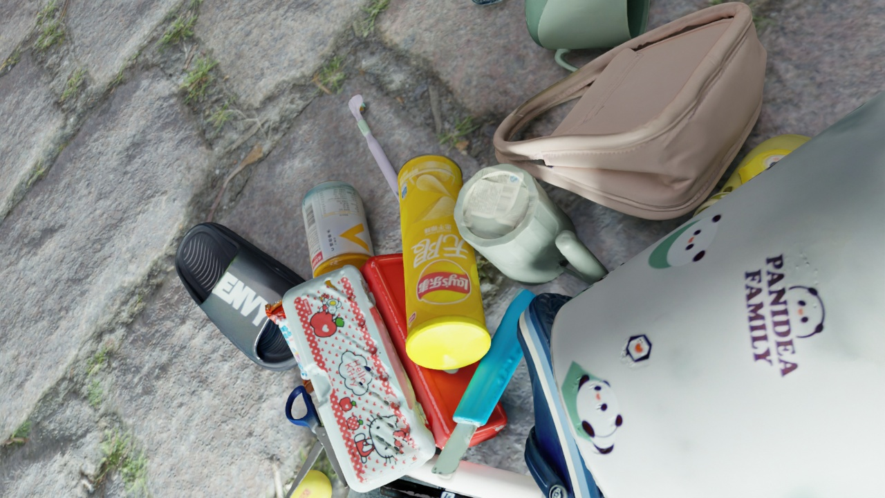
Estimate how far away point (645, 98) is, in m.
0.518
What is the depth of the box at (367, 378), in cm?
57.7
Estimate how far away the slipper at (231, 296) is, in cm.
73.7
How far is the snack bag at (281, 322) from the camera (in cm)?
66.4
